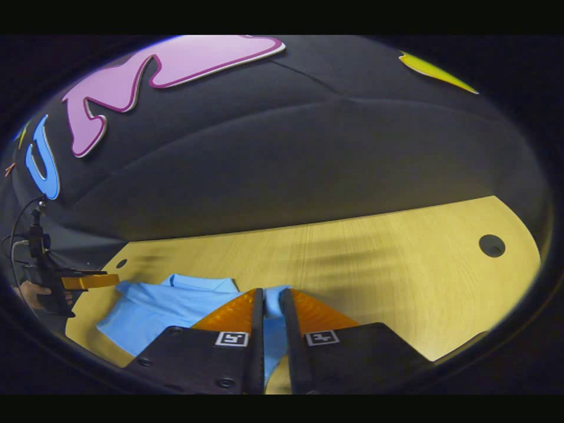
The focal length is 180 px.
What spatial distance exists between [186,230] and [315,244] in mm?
267

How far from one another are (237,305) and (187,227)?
288 millimetres

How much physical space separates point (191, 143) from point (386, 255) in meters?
0.315

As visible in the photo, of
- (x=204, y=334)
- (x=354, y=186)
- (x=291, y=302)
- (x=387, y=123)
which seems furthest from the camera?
(x=354, y=186)

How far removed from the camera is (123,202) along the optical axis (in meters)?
0.269

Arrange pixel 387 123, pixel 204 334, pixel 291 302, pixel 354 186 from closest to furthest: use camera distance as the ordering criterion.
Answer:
pixel 204 334 < pixel 291 302 < pixel 387 123 < pixel 354 186

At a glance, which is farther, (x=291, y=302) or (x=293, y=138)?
(x=293, y=138)

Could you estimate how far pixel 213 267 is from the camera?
278 mm

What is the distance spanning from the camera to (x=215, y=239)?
34.9 cm

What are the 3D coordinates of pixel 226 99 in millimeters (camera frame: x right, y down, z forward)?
(-60, -151, 155)

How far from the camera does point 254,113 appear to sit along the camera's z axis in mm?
172

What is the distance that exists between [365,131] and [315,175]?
0.103m

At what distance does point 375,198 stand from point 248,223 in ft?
0.747

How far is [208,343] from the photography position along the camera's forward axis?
5.1cm

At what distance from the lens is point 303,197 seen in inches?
10.61

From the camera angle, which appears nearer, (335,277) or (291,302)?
(291,302)

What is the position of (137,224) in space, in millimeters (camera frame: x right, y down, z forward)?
(-356, 26, 325)

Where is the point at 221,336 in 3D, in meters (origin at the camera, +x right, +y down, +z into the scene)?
(-0.027, 0.066, 0.059)

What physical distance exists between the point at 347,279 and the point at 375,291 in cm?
4.3

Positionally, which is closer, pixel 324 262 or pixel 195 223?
pixel 324 262

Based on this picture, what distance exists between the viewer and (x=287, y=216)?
30.2 cm

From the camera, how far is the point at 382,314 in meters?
0.134

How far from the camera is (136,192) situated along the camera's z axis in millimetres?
251
